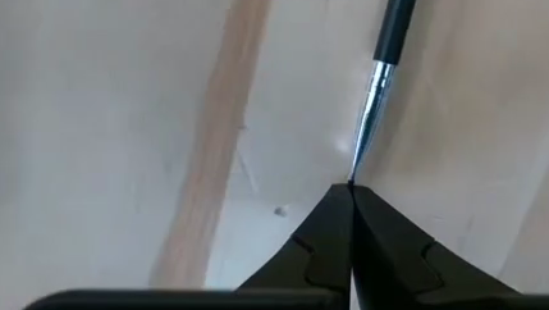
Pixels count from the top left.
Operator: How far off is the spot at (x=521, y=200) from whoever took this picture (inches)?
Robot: About 4.3 in.
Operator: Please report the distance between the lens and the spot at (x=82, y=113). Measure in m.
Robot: 0.095 m, roughly.
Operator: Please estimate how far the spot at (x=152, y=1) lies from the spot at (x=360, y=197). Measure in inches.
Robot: Looks like 2.5 in.
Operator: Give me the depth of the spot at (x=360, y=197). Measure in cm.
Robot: Maybe 9.6 cm.
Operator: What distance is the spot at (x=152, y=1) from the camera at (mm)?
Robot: The spot at (x=152, y=1) sits about 88 mm away.
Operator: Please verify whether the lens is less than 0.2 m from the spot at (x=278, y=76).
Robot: yes
